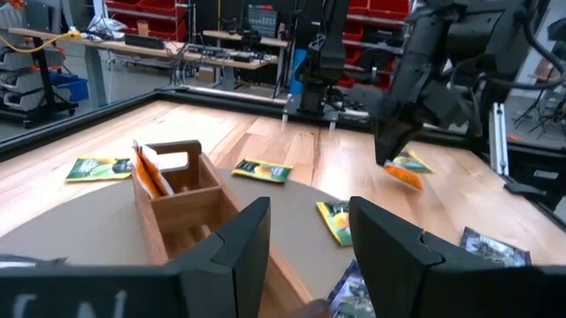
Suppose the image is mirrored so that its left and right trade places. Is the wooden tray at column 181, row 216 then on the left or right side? Right.
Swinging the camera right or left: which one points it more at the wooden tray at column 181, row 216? Left.
